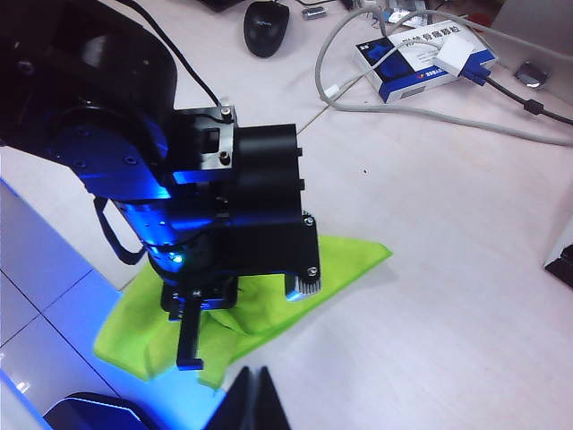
[INFO] the spot at pixel column 41, row 293 distance from lens: 45 in
[INFO] the spot at pixel column 35, row 310 distance from lens: 44 in
[INFO] sensor-to-spot at pixel column 16, row 365 distance: 41 in
[INFO] distance camera to the spot at pixel column 173, row 122: 9 in
[INFO] depth to the spot at pixel column 300, row 30: 24 in
[INFO] distance between the spot at pixel column 16, row 365 and the spot at pixel column 35, row 310: 6 in
[INFO] farther item, the spot at pixel column 202, row 350 vs the spot at pixel column 500, row 347: the spot at pixel column 500, row 347
[INFO] line length the spot at pixel column 300, row 30 to the spot at pixel column 173, row 122: 18 in
